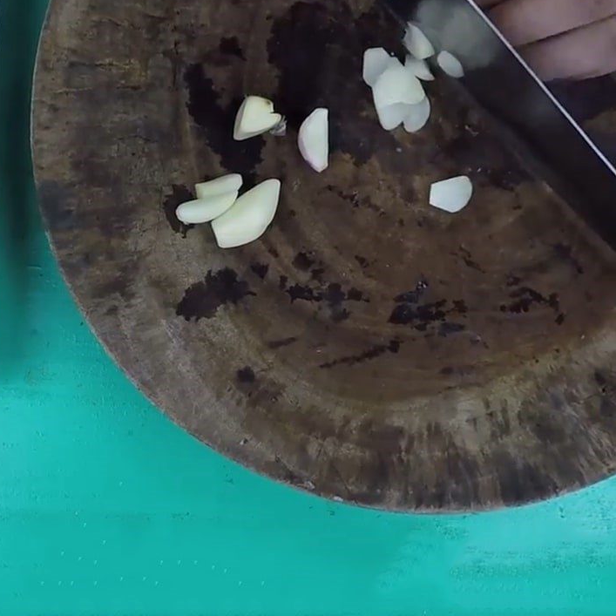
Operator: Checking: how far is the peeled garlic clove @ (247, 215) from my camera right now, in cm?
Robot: 44.7
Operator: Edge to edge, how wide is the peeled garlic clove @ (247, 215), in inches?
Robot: 0.6
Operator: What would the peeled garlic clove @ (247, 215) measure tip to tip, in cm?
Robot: 3.1
